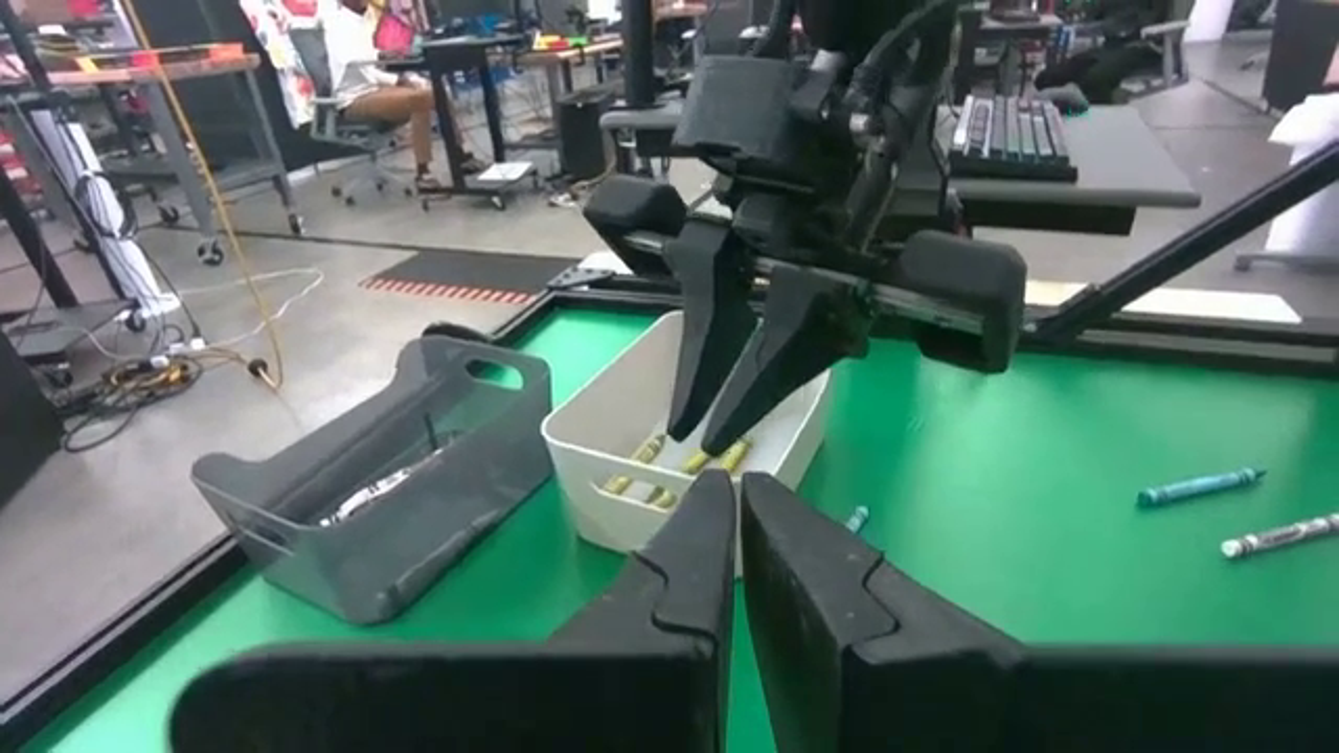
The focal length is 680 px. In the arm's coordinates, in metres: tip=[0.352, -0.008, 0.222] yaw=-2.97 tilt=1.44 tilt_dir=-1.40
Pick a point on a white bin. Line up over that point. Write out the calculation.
White bin: pixel (601, 425)
Spot straight below the gripper: below the picture
Error right in the picture ≈ -0.067 m
Error up in the picture ≈ 0.308 m
Picture right, in the arm's axes = (cos(yaw), sin(yaw)) = (cos(-2.97), sin(-2.97)) = (-0.985, -0.171)
Picture up, in the arm's axes = (-sin(yaw), cos(yaw)) = (0.171, -0.985)
Move = error right × picture right + error up × picture up = -0.067 × (-0.985, -0.171) + 0.308 × (0.171, -0.985) = (0.119, -0.292) m
Target = tip + move = (0.352, -0.008) + (0.119, -0.292) = (0.471, -0.300) m
Length of the move = √(0.119² + (-0.292)²) = 0.315 m
Lined up already (within 0.02 m)? 0.315 ≥ 0.02, so no
